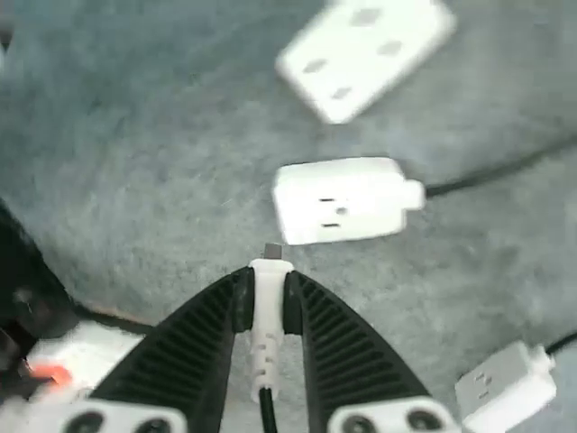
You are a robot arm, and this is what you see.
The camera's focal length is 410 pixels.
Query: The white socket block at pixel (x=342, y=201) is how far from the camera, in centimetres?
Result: ~15.8 cm.
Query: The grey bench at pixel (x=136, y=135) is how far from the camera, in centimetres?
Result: ~17.2 cm.
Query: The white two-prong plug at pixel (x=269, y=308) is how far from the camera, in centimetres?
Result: ~12.8 cm.
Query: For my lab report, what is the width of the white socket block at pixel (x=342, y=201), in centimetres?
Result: ~3.3 cm.
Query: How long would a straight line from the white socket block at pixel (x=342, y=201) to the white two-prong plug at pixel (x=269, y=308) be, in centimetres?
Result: ~5.3 cm.
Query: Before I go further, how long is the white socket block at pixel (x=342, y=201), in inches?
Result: ~2.3 in.
